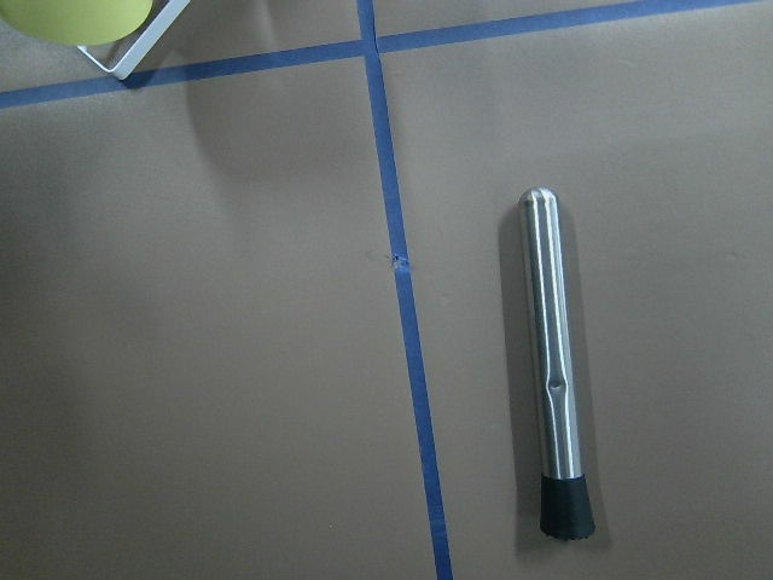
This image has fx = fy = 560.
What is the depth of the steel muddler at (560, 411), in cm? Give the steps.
Actual size ≈ 20.7 cm
Edges: (547, 189), (568, 540)
Size in the image = √((568 − 547)² + (540 − 189)²) = 352 px
Depth = focal length × actual size ÷ size in the image = 560 × 20.7 ÷ 352 = 32.9 cm
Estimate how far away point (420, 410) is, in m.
0.352
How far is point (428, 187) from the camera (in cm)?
34.8
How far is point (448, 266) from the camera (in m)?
0.350
